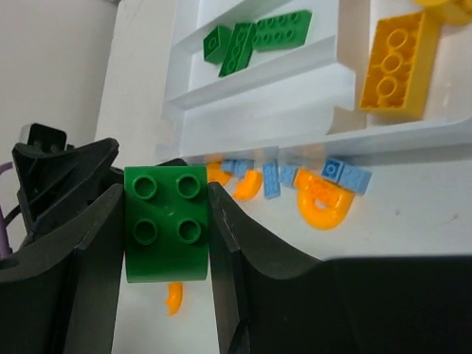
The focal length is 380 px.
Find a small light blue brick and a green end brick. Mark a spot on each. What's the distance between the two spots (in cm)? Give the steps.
Small light blue brick: at (270, 168), depth ≈ 33.9 cm
Green end brick: at (167, 210), depth ≈ 13.5 cm
Difference across the image ≈ 8.6 cm
Depth difference = 33.9 - 13.5 = 20.4 cm
Total distance = √(difference across the image² + depth difference²) = √(8.6² + 20.4²) = 22.1 cm
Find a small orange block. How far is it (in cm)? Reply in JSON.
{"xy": [323, 203], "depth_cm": 27.9}
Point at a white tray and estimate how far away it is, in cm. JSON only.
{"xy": [287, 108], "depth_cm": 33.7}
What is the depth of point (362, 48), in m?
0.27
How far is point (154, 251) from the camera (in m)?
0.13
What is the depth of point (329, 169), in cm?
27.8
